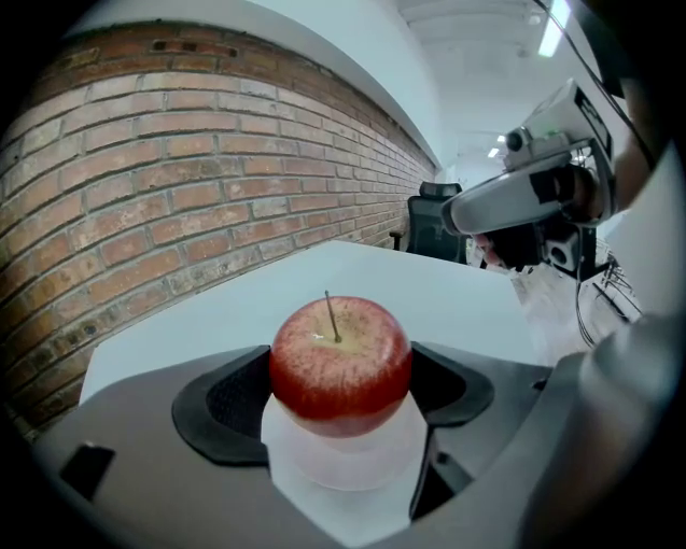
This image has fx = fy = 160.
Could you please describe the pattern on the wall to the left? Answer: The wall has rows of reddish-brown and pale bricks separated by mortar lines.
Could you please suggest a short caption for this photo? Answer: Red apple held by a gripper
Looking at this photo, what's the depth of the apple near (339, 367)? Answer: Around 6.4 cm.
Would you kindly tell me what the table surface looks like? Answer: The table has a plain, smooth white top.
